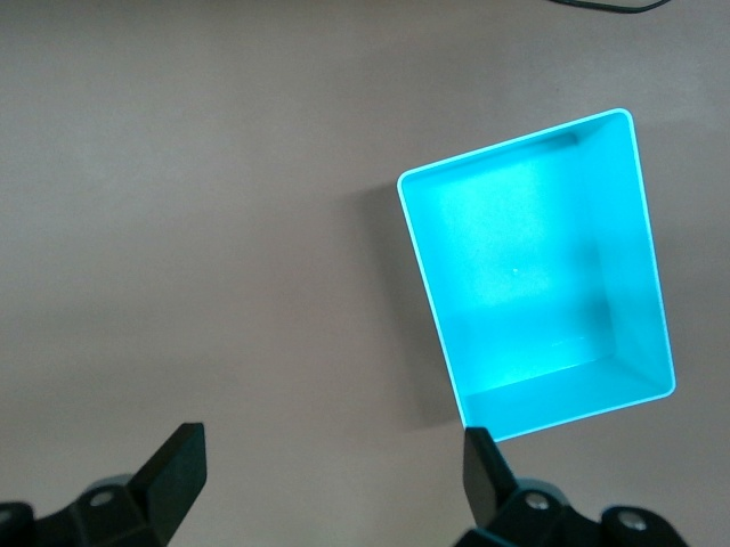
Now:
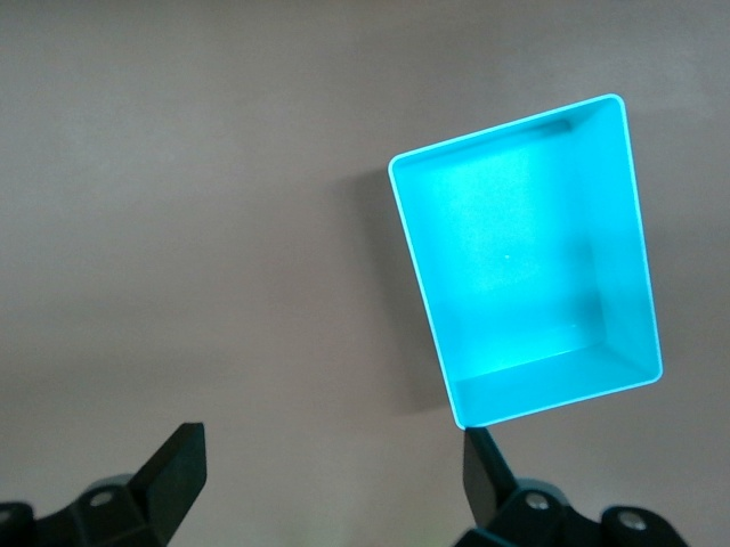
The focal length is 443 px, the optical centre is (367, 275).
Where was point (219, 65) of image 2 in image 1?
[227, 83]
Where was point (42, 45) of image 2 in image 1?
[53, 65]
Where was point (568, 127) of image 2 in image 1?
[575, 140]
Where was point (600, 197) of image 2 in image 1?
[609, 210]
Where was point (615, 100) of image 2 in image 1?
[622, 114]
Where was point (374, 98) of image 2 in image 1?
[381, 114]
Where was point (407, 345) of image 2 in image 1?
[416, 360]
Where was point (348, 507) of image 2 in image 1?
[357, 524]
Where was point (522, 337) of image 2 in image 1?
[532, 351]
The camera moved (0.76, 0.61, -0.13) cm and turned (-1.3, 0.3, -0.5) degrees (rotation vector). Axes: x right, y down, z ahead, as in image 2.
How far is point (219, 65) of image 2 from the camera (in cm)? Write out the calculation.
Match in image 1: (227, 83)
Lens distortion: small
With the camera's turn undone = (227, 83) rotated by (1.3, -0.3, 0.5) degrees = (225, 69)
Shift in x = 225 - 219 = 6 px, too small to triangulate
Depth by eye ~ 51.6 cm
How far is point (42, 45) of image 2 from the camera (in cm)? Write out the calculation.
Match in image 1: (53, 65)
Lens distortion: small
With the camera's turn undone = (53, 65) rotated by (1.3, -0.3, 0.5) degrees = (48, 49)
Shift in x = 48 - 42 = 6 px, too small to triangulate
Depth by eye ~ 51.1 cm
